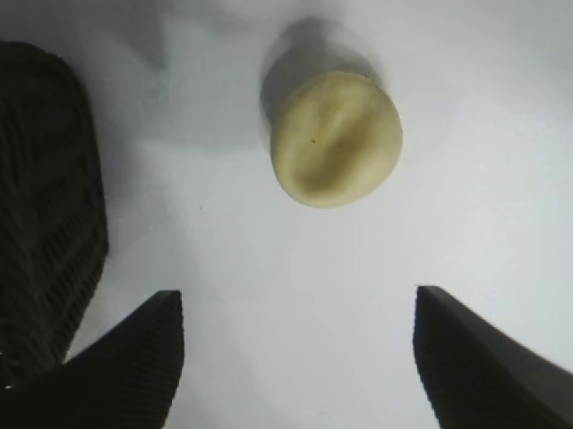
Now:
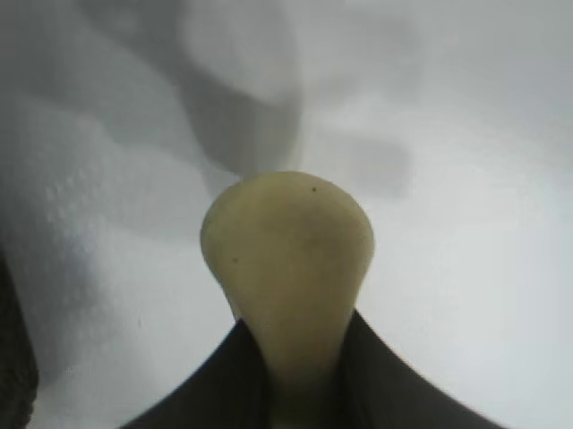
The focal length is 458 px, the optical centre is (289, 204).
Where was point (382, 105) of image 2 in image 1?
[426, 29]
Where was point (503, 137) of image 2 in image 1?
[528, 67]
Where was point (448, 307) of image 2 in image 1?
[458, 217]
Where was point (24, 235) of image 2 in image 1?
[102, 120]
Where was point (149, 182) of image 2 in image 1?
[214, 82]
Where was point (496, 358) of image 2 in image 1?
[494, 265]
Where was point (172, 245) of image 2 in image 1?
[227, 141]
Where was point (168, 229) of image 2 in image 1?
[226, 126]
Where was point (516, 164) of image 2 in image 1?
[536, 93]
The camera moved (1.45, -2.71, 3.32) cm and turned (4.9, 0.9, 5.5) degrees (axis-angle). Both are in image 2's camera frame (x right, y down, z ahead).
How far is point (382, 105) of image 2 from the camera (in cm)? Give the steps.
Same point in image 1: (426, 29)
Lens distortion: small
Corrected for the turn = (426, 29) rotated by (-4.9, -0.9, -5.5) degrees = (399, 62)
Shift in y = 62 − 105 = -43 px
Pixels from centre = 62 − 204 = -142 px
Depth = (focal length × move down − pixels from centre × move ahead) ÷ shift = (458 × (-2.71) − (-142) × 3.32) ÷ (-43) = (-1241.18 − (-471.44)) ÷ (-43) = -769.74 ÷ (-43) = 17.9 cm
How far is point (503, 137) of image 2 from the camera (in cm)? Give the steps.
Same point in image 1: (528, 67)
Lens distortion: small
Corrected for the turn = (528, 67) rotated by (-4.9, -0.9, -5.5) degrees = (502, 88)
Shift in y = 88 − 137 = -49 px
Pixels from centre = 88 − 204 = -116 px
Depth = (focal length × move down − pixels from centre × move ahead) ÷ shift = (458 × (-2.71) − (-116) × 3.32) ÷ (-49) = (-1241.18 − (-385.12)) ÷ (-49) = -856.06 ÷ (-49) = 17.5 cm
